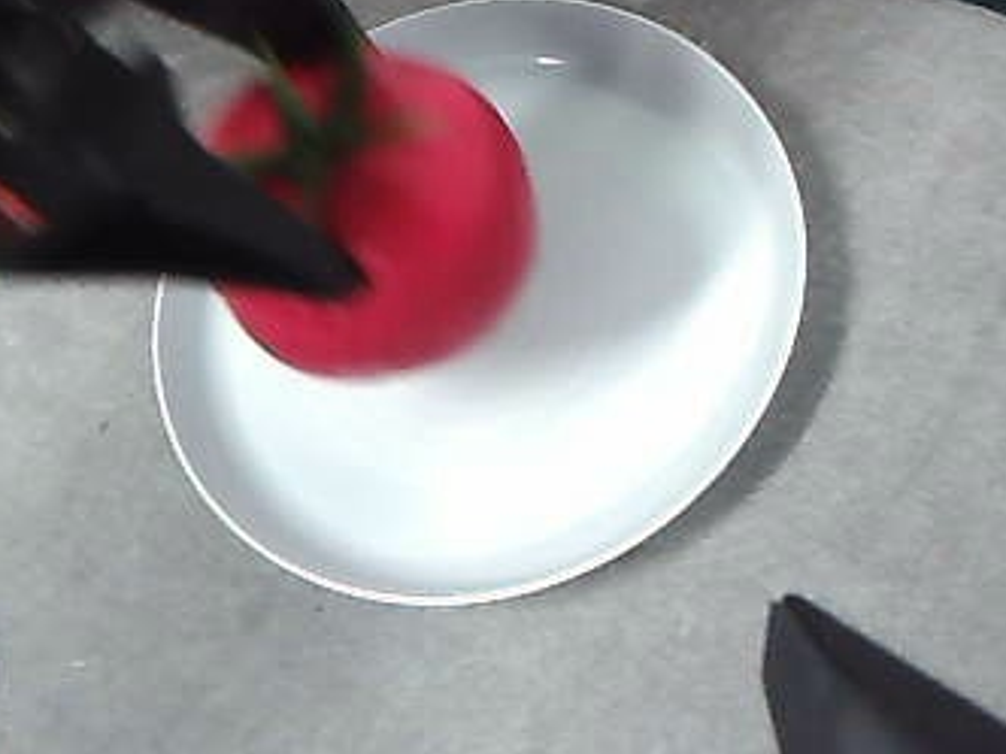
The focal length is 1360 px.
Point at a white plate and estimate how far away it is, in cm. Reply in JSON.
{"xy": [483, 473], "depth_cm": 36.6}
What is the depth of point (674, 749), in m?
0.33
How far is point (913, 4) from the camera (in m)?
0.39
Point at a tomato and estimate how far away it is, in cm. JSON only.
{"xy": [428, 201], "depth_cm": 30.2}
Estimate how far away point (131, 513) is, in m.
0.40
